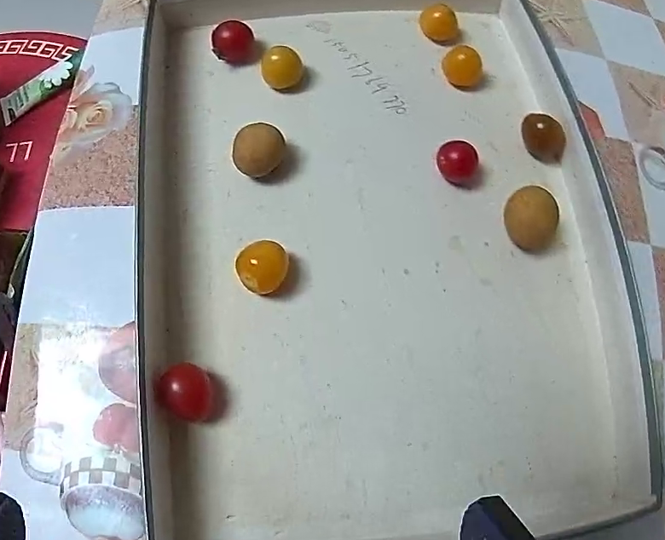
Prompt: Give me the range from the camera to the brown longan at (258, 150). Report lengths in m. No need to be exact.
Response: About 0.23 m.

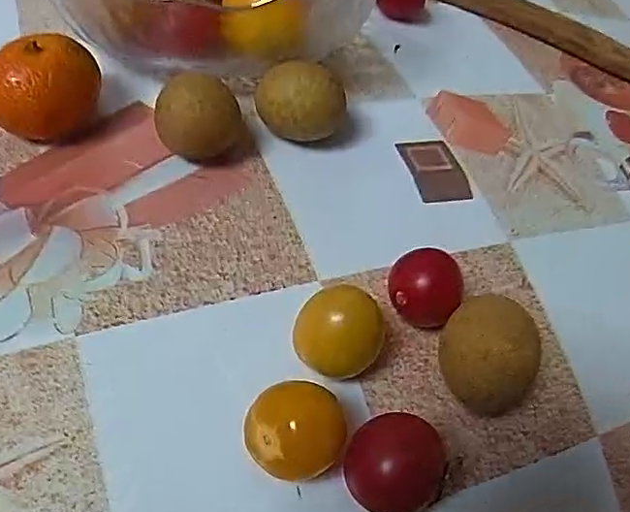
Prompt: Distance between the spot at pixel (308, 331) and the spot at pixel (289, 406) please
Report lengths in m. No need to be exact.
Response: About 0.02 m.

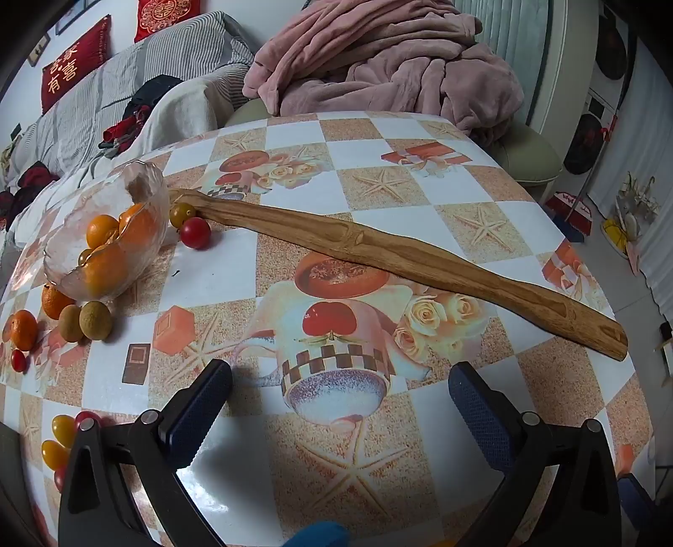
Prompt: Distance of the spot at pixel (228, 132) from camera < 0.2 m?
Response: No.

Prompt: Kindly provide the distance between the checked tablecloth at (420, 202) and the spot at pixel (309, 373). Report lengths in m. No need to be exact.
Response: About 0.15 m.

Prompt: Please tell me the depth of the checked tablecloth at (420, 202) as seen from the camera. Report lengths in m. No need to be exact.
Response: About 0.19 m.

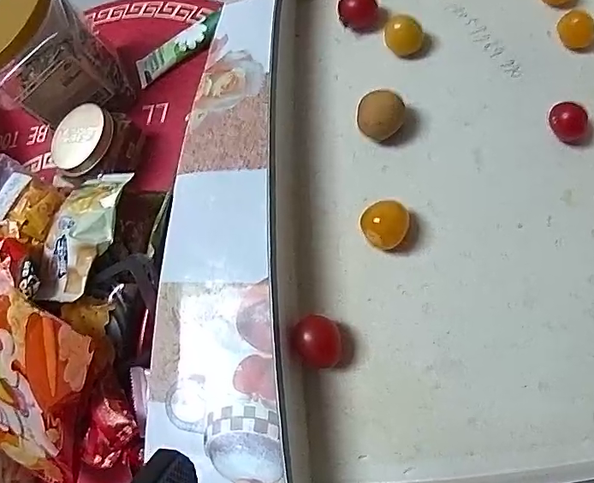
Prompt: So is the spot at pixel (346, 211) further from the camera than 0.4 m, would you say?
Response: No.

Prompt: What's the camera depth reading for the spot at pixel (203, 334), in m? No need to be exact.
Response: About 0.27 m.

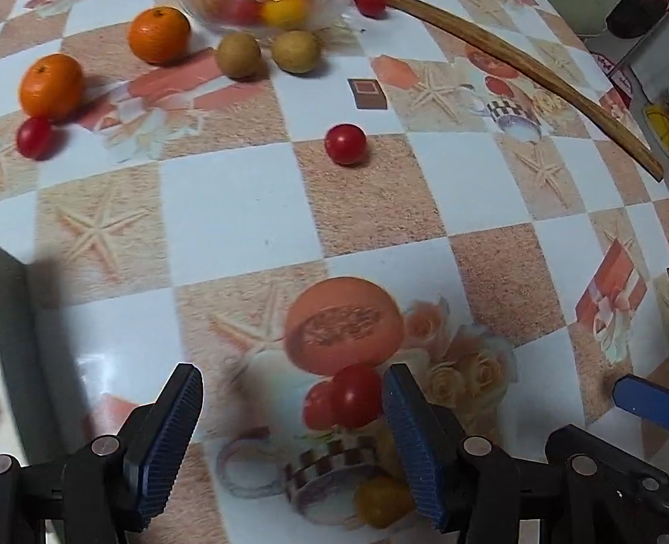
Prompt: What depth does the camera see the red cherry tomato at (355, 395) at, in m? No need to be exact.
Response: About 0.14 m.

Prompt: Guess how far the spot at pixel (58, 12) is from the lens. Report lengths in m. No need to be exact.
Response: About 0.18 m.

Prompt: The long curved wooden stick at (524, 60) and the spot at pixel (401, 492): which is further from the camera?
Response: The long curved wooden stick at (524, 60).

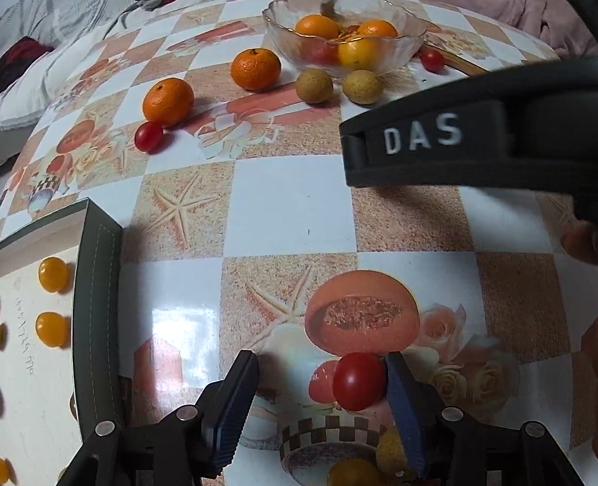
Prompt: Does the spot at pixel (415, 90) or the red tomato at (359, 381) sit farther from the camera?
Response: The spot at pixel (415, 90).

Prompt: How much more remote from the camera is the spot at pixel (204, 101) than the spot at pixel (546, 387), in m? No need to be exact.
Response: About 0.10 m.

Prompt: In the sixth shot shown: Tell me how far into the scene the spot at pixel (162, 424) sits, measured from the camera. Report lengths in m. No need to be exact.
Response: About 0.06 m.

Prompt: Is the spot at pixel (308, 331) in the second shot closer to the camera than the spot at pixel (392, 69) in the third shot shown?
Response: Yes.

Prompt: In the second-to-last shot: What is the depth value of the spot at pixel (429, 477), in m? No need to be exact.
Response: About 0.07 m.

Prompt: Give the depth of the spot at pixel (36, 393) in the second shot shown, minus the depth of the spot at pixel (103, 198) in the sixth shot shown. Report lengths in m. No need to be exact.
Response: -0.04 m.

